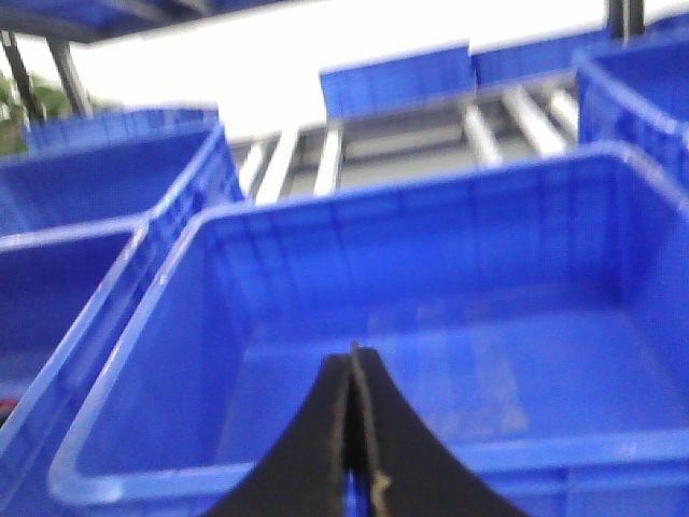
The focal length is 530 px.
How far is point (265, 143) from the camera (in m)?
1.211
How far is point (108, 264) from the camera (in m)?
0.593
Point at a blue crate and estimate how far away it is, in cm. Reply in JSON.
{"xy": [518, 293], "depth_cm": 58.5}
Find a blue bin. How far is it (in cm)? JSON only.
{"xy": [635, 85], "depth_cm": 78.3}
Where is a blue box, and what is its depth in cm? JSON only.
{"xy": [391, 85], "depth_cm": 152.5}
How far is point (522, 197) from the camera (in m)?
0.521
